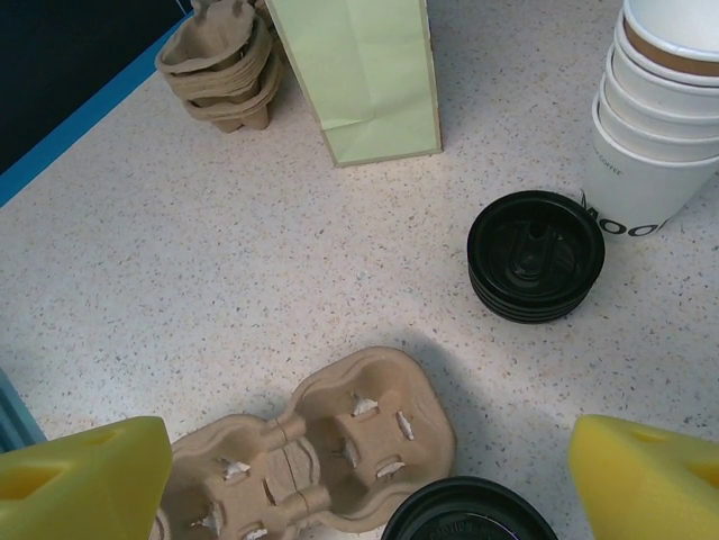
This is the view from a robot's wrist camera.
### Were the black lid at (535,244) dragged directly toward the gripper, would it drift right or left in this view?
Left

### A gripper heading camera-right to come level with the black lid halts here. Which error is this, stopped short or overshot?
Stopped short

